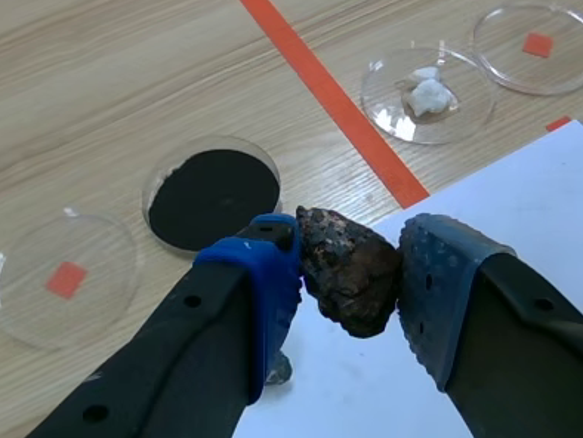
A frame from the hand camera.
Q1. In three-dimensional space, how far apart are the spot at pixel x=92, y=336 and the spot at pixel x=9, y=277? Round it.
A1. 3 in

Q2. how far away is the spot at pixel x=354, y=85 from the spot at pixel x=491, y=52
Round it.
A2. 4 in

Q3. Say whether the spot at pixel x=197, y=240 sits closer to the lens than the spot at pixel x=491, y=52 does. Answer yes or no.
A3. yes

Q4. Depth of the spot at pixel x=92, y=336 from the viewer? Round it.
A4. 13 in

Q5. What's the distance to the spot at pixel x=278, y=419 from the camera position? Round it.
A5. 12 in

